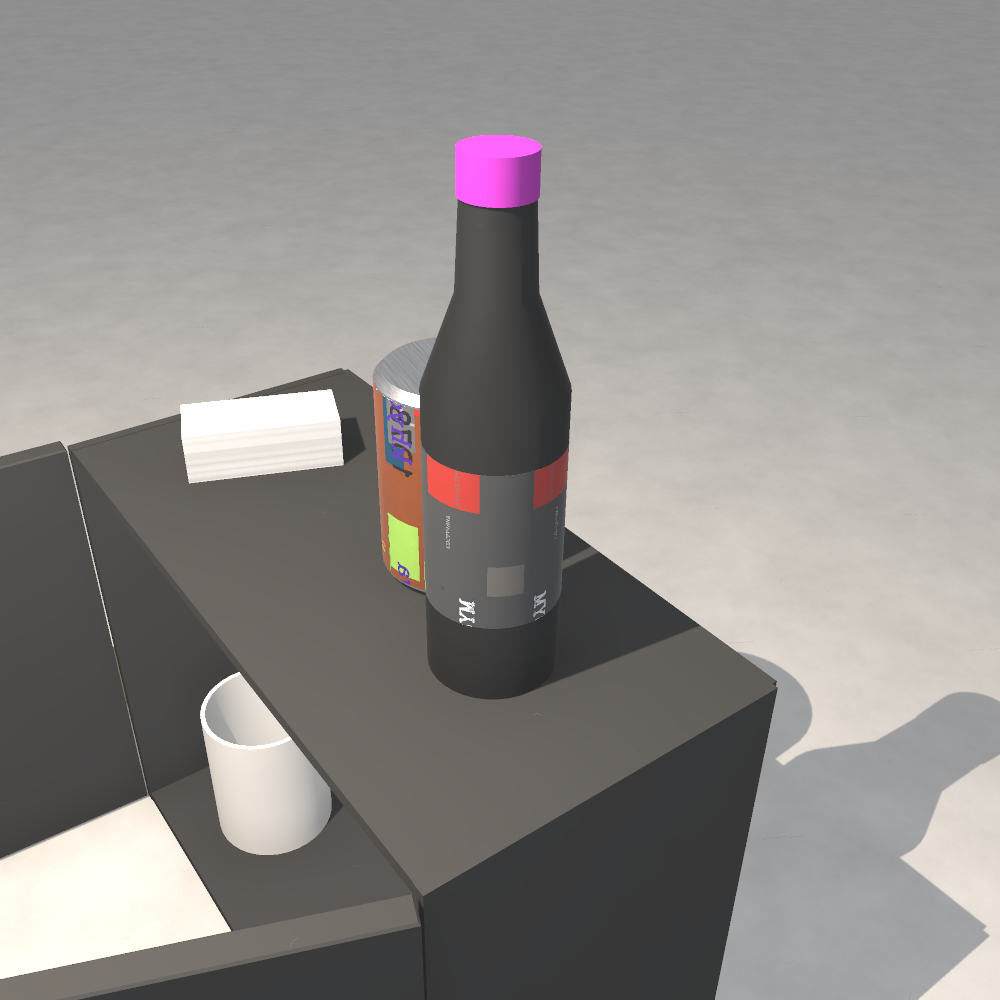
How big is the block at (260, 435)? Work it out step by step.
Real size ≈ 8.8 cm
Opposite edges: (183, 444), (340, 426)
Apparent size = √((340 - 183)² + (444 - 426)²) = 158 px
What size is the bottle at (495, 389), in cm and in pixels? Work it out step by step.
Real size ≈ 23.4 cm
Opposite edges: (495, 135), (495, 698)
Apparent size = 698 - 135 = 563 px
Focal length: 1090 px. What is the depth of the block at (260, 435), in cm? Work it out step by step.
Distance = focal length × real size / apparent size = 1090 × 8.8 / 158 = 60.7 cm
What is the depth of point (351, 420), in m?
0.690
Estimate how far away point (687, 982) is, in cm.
57.7
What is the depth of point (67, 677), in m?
0.729
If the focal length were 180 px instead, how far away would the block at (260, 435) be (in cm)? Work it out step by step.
Distance = focal length × real size / apparent size = 180 × 8.8 / 158 = 10.0 cm
